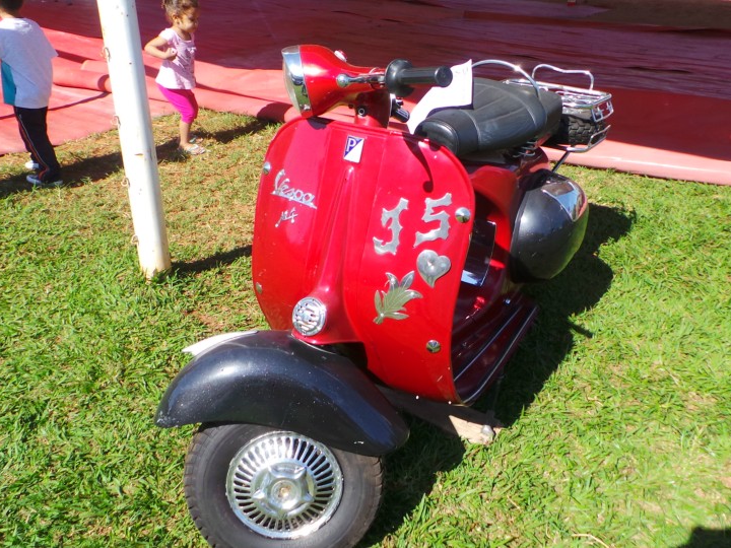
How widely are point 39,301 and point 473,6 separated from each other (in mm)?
7790

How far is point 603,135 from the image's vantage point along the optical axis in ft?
9.69

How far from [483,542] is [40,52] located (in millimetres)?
3733

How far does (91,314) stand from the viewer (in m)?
2.98

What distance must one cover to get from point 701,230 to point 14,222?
11.7ft

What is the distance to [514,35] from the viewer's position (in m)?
7.30

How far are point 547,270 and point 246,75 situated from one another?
379 cm

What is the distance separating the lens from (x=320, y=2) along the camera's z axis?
8881mm

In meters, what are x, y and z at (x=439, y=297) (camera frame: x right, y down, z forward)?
(0.21, 0.07, 1.92)

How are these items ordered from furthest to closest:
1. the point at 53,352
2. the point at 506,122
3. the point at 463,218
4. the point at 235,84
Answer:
the point at 235,84 > the point at 53,352 > the point at 506,122 > the point at 463,218

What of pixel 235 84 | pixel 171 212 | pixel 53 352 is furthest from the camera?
pixel 235 84

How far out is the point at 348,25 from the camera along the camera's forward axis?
7.63 meters

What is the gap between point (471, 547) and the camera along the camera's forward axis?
2.00m

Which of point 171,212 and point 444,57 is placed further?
point 444,57

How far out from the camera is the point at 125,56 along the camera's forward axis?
285 cm

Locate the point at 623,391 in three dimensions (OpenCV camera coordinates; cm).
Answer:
(99, 45, 255)

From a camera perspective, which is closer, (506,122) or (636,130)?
(506,122)

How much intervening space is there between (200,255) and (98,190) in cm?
107

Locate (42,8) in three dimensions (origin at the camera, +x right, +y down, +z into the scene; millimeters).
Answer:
(-3687, -3038, 8085)

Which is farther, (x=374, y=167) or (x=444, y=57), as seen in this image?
(x=444, y=57)

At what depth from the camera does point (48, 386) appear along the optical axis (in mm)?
2598

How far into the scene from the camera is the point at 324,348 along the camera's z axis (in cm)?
198

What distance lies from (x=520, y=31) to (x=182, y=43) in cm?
432
